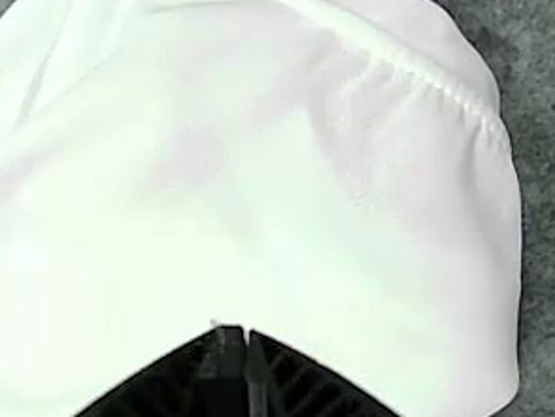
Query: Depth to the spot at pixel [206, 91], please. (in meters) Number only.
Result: 0.215
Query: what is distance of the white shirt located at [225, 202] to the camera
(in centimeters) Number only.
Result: 20.6
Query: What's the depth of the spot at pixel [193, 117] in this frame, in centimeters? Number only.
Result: 21.3
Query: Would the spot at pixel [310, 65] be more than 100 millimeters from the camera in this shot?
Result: yes
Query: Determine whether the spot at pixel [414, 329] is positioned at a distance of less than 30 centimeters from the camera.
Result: yes
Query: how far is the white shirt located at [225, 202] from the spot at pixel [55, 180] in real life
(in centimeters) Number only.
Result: 4.6
